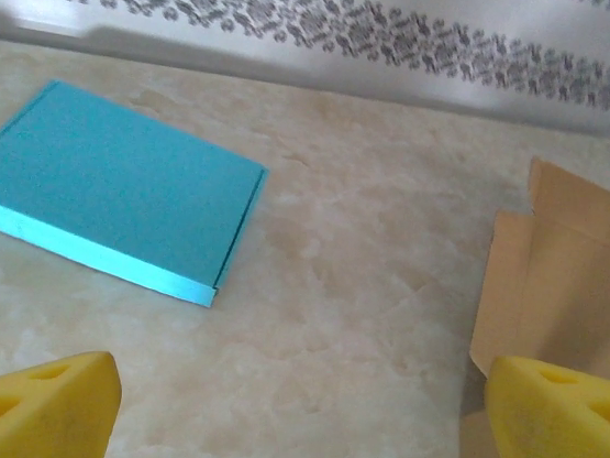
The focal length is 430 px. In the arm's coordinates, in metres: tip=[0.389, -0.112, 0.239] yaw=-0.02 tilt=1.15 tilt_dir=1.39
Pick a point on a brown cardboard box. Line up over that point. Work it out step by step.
Brown cardboard box: pixel (568, 300)
Going straight down, the gripper lands: below the image
Offset right in the image ≈ 0.280 m
Offset up in the image ≈ 0.134 m
Image right, in the arm's axes = (cos(yaw), sin(yaw)) = (cos(-0.02), sin(-0.02)) = (1.000, -0.020)
Image up, in the arm's axes = (-sin(yaw), cos(yaw)) = (0.020, 1.000)
Move = offset right × image right + offset up × image up = 0.280 × (1.000, -0.020) + 0.134 × (0.020, 1.000) = (0.283, 0.128) m
Goal = tip + move = (0.389, -0.112) + (0.283, 0.128) = (0.672, 0.016) m
Distance to move = √(0.283² + 0.128²) = 0.311 m
Lined up before moving (within 0.02 m)? 0.311 ≥ 0.02, so no
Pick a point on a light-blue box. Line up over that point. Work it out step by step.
Light-blue box: pixel (85, 178)
Going straight down, the gripper lands: below the image
Offset right in the image ≈ -0.105 m
Offset up in the image ≈ 0.190 m
Image right, in the arm's axes = (cos(yaw), sin(yaw)) = (cos(-0.02), sin(-0.02)) = (1.000, -0.020)
Image up, in the arm's axes = (-sin(yaw), cos(yaw)) = (0.020, 1.000)
Move = offset right × image right + offset up × image up = -0.105 × (1.000, -0.020) + 0.190 × (0.020, 1.000) = (-0.101, 0.192) m
Goal = tip + move = (0.389, -0.112) + (-0.101, 0.192) = (0.288, 0.080) m
Distance to move = √((-0.101)² + 0.192²) = 0.217 m
Lined up before moving (within 0.02 m)? 0.217 ≥ 0.02, so no
